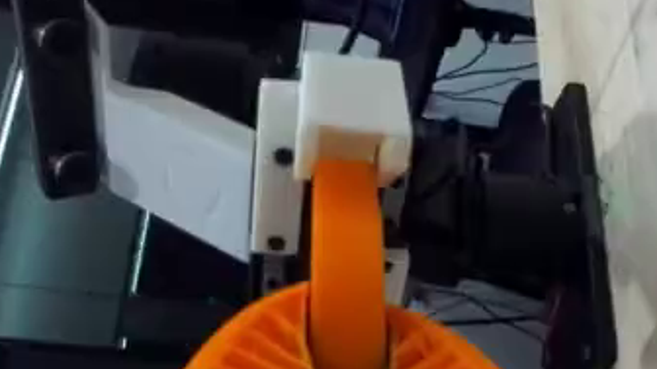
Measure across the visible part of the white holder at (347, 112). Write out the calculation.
Actual size ~ 3.3 cm
Edge pixels: (298, 114), (409, 121)
Apparent size = sqrt((409 - 298)**2 + (121 - 114)**2) = 111 px
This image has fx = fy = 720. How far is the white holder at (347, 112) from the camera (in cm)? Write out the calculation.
Depth = focal length * actual size / apparent size = 720 * 3.3 / 111 = 21.4 cm
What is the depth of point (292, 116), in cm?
25.3
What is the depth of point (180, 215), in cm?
32.5
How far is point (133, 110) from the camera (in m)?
0.315
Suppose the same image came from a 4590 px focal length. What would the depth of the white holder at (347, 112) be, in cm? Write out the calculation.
Depth = focal length * actual size / apparent size = 4590 * 3.3 / 111 = 136.5 cm
